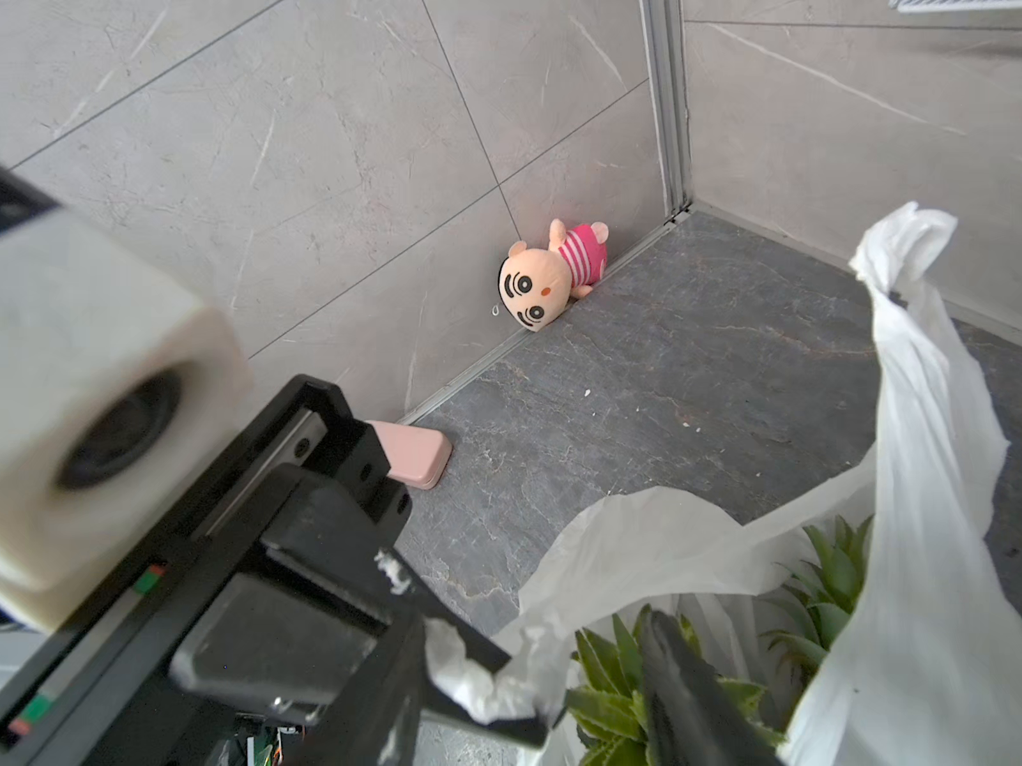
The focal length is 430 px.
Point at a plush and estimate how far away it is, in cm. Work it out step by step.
Pixel: (554, 275)
Endpoints: (504, 304), (607, 227)
Size in the image = sqrt((607 - 504)**2 + (304 - 227)**2) = 129 px
True size ~ 19.0 cm
Depth = focal length * true size / size in the image = 430 * 19.0 / 129 = 63.3 cm
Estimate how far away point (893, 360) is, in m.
0.15
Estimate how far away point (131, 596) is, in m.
0.09
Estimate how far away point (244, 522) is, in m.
0.10
